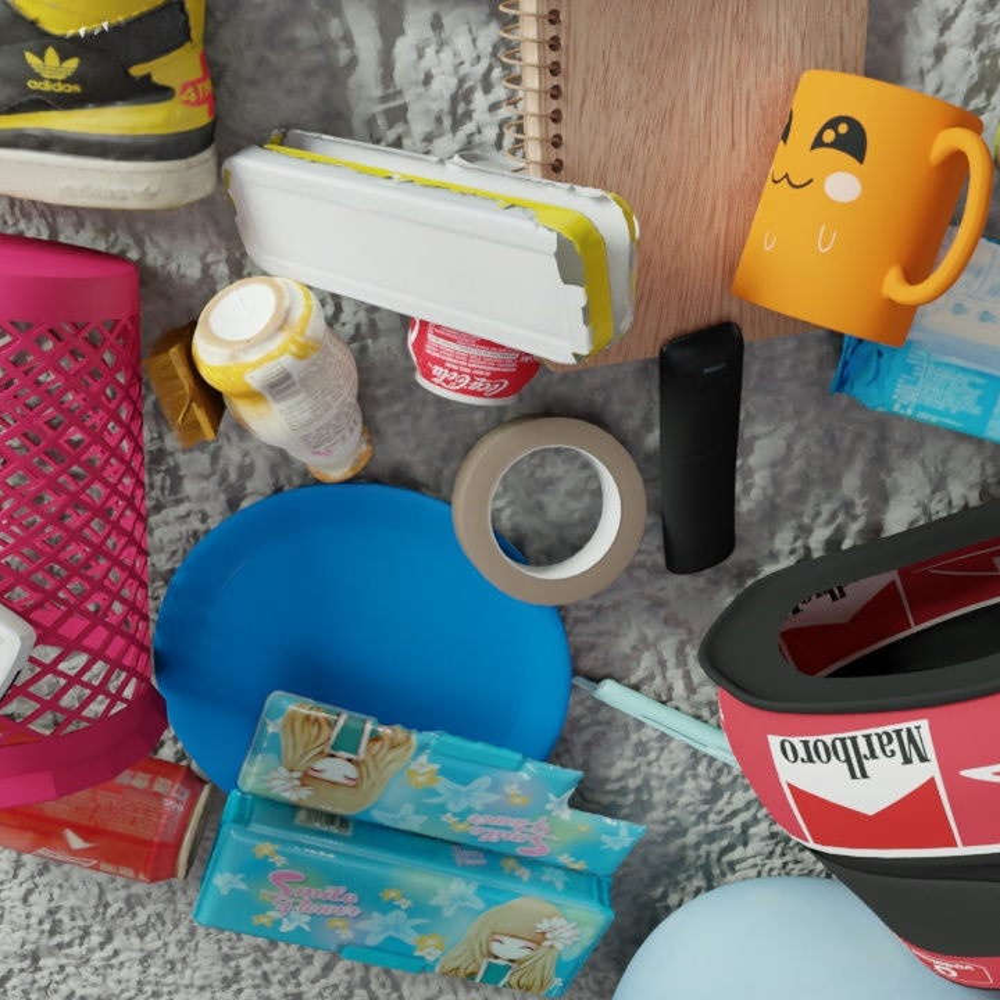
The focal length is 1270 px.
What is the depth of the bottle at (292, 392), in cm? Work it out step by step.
Opposite edges: (221, 290), (365, 464)
True size ~ 10.7 cm
Apparent size = sqrt((365 - 221)**2 + (464 - 290)**2) = 226 px
Distance = focal length * true size / apparent size = 1270 * 10.7 / 226 = 60.1 cm
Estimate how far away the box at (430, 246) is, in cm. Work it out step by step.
Opposite edges: (230, 198), (635, 290)
True size ~ 17.7 cm
Apparent size = sqrt((635 - 230)**2 + (290 - 198)**2) = 415 px
Distance = focal length * true size / apparent size = 1270 * 17.7 / 415 = 54.2 cm
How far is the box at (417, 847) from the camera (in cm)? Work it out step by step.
Opposite edges: (222, 813), (612, 910)
True size ~ 22.3 cm
Apparent size = sqrt((612 - 222)**2 + (910 - 813)**2) = 402 px
Distance = focal length * true size / apparent size = 1270 * 22.3 / 402 = 70.5 cm
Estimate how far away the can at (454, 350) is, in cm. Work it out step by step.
Opposite edges: (461, 152), (488, 405)
True size ~ 11.8 cm
Apparent size = sqrt((488 - 461)**2 + (405 - 152)**2) = 254 px
Distance = focal length * true size / apparent size = 1270 * 11.8 / 254 = 59.0 cm
